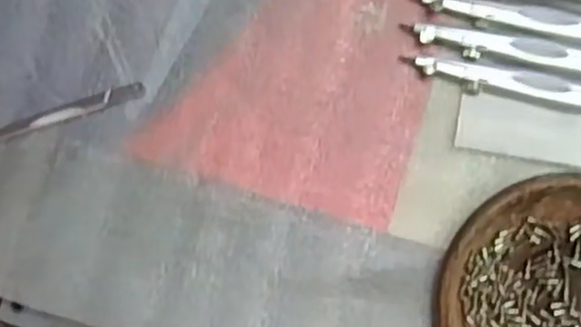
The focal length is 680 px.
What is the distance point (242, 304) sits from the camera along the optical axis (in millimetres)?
309

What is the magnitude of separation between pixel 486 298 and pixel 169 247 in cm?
14.6

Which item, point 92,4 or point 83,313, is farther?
point 92,4

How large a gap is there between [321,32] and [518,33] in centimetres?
9.3

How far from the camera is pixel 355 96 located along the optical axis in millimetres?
332

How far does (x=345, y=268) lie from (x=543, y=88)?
12.5 cm

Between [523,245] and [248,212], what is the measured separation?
0.127 meters

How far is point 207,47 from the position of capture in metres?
0.341

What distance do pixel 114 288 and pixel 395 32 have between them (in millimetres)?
179

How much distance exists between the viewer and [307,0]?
0.338 meters

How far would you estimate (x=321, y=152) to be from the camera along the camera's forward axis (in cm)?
32.8

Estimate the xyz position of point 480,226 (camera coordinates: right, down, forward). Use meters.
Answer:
(0.084, 0.028, 0.302)

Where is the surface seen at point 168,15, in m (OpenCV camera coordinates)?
(-0.061, -0.074, 0.345)

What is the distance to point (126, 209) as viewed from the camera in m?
0.322

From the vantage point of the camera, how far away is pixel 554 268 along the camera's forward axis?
30.5 centimetres

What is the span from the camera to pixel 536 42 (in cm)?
32.3

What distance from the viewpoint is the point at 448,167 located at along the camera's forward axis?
12.69 inches

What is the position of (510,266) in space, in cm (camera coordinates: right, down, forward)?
(9.9, 4.6, 30.5)

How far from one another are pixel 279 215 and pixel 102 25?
132mm

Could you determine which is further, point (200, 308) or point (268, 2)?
point (268, 2)
